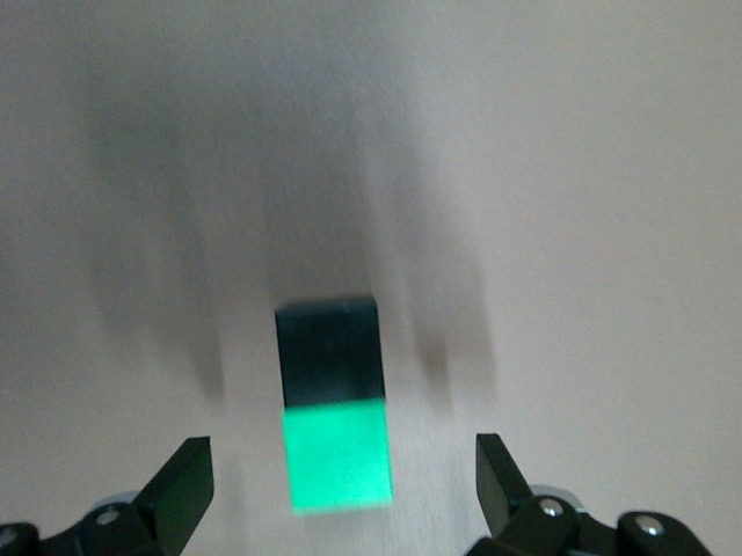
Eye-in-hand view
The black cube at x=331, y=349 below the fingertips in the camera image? No.
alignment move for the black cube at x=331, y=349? I'd say 0.003 m left and 0.041 m up.
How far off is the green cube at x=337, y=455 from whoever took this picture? Looks like 0.140 m.
